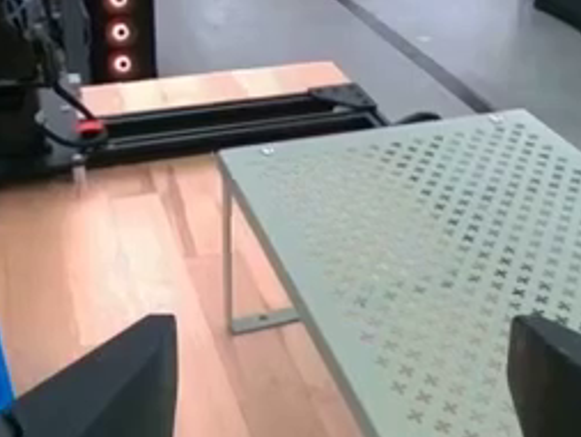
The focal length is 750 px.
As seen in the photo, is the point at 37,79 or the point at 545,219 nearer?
the point at 545,219

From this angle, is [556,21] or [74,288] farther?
[556,21]

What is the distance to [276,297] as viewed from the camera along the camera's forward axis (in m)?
0.587

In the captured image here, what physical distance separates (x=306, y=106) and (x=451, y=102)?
2.048 metres

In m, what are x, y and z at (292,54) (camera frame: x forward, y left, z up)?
(3.048, -0.008, 0.670)

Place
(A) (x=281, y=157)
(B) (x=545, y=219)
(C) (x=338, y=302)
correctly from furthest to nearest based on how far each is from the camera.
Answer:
(A) (x=281, y=157) → (B) (x=545, y=219) → (C) (x=338, y=302)

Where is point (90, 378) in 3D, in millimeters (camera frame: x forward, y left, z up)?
(82, 22, -18)

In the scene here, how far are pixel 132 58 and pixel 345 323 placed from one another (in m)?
2.420

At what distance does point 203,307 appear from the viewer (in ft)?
1.885

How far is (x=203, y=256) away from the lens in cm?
62.5

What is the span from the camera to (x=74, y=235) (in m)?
0.641

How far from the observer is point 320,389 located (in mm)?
512

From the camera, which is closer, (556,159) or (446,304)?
(446,304)

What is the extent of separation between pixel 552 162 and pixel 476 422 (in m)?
0.231

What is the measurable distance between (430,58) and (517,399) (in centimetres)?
310.5

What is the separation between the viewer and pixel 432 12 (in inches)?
137.81

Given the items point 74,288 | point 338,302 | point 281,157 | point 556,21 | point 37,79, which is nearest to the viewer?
point 338,302

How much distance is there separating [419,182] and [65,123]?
42.2cm

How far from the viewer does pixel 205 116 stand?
0.796 meters

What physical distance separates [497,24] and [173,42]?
1479 millimetres

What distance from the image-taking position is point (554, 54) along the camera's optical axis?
3157 millimetres

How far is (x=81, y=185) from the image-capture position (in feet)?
2.311

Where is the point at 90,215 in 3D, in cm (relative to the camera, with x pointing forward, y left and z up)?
(66.7, 18.0, 0.3)
